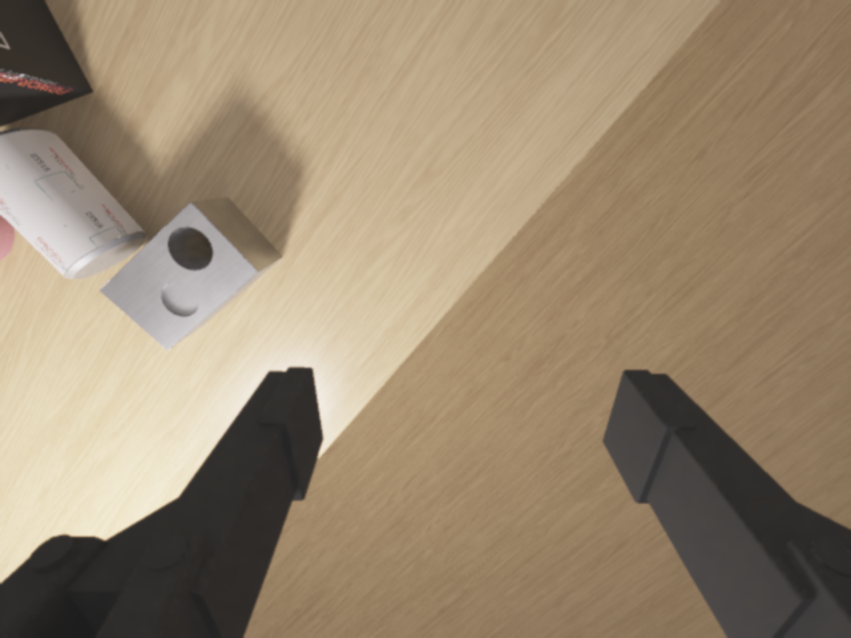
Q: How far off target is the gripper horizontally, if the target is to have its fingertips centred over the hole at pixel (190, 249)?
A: 20.5 cm
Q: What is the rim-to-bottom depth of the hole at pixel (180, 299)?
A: 0.5 cm
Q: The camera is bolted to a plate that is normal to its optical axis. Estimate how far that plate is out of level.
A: 20 degrees
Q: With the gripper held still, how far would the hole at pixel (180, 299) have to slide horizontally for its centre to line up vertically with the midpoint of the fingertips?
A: 22.9 cm
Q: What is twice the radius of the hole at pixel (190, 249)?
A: 3.8 cm
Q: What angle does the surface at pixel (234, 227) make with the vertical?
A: 0 degrees
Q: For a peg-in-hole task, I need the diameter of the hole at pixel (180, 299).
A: 3.3 cm
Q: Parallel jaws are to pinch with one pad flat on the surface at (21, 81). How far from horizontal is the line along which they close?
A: 1 degree
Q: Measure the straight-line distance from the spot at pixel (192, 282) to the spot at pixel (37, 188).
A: 13.2 cm
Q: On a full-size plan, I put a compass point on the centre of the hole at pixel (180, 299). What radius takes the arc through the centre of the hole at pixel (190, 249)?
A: 4.8 cm
